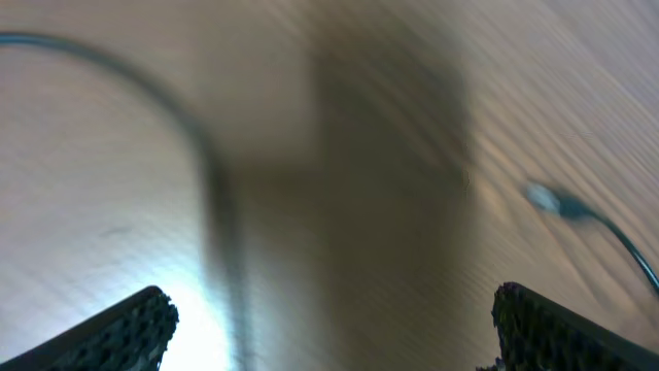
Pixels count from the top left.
1. you're the gripper. is the small plug less than 30cm from your fingertips?
yep
